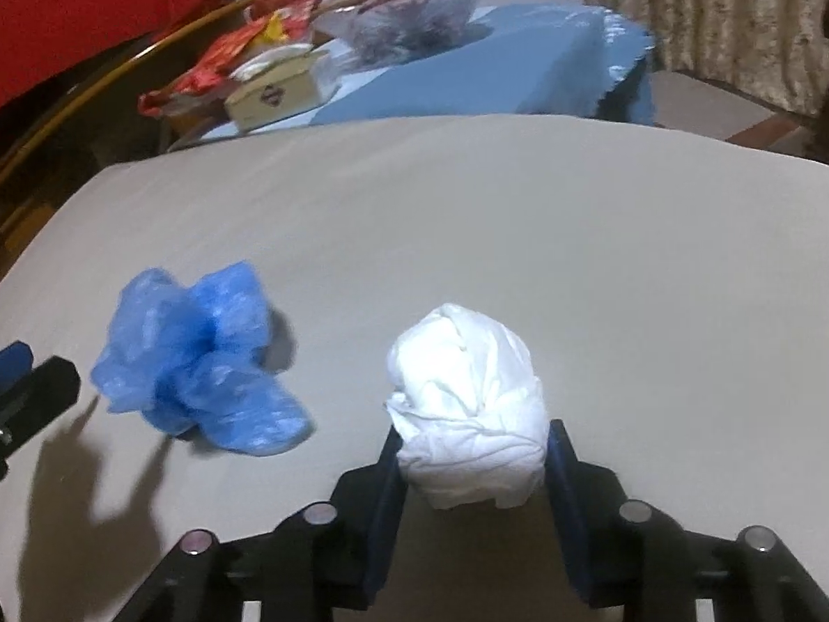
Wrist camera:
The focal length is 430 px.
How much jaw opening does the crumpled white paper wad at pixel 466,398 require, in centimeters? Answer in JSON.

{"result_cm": 4}

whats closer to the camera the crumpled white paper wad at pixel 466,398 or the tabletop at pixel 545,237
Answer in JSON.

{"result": "crumpled white paper wad"}

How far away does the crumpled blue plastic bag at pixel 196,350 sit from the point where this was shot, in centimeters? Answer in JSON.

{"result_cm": 14}

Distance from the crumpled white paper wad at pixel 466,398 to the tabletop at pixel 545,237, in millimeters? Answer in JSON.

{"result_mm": 122}

